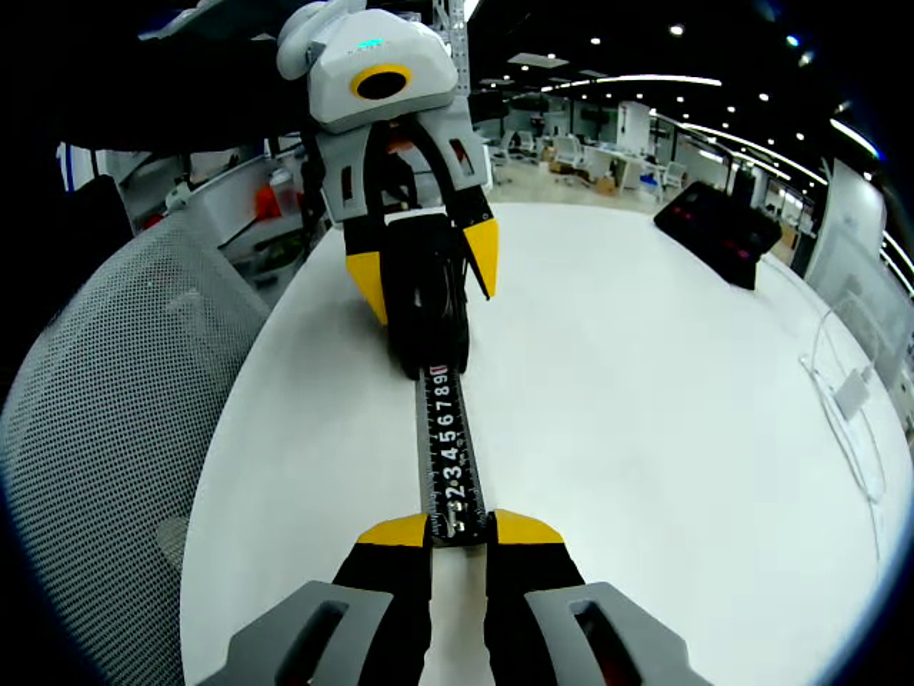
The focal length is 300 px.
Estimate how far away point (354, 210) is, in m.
0.15
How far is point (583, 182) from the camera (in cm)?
335.1
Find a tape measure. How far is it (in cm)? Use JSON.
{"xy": [454, 508], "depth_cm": 11.8}
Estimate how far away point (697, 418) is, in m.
0.15
